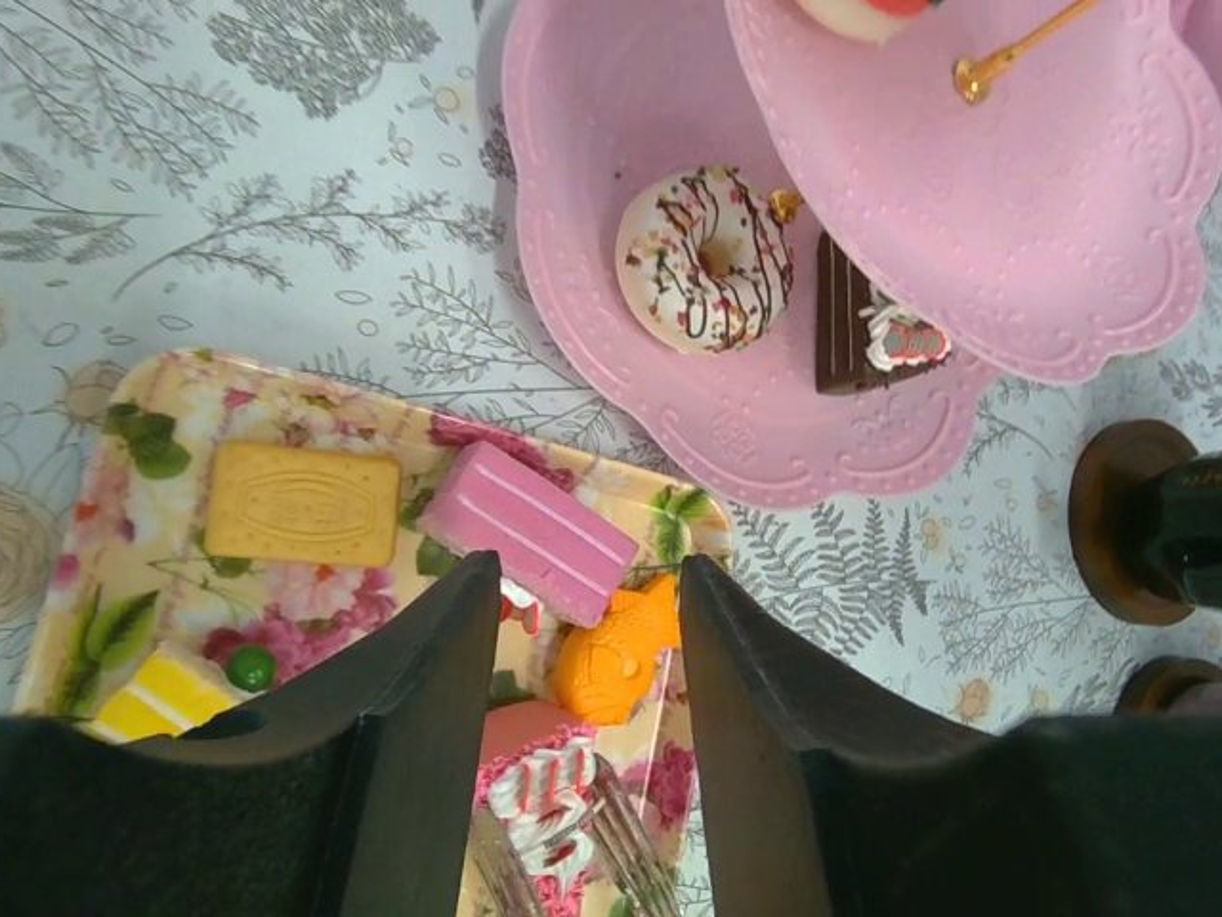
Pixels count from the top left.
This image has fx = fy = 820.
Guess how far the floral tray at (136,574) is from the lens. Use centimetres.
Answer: roughly 24.2 centimeters
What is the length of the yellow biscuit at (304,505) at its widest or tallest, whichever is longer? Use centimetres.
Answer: roughly 5.6 centimeters
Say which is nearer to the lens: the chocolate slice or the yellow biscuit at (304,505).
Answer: the yellow biscuit
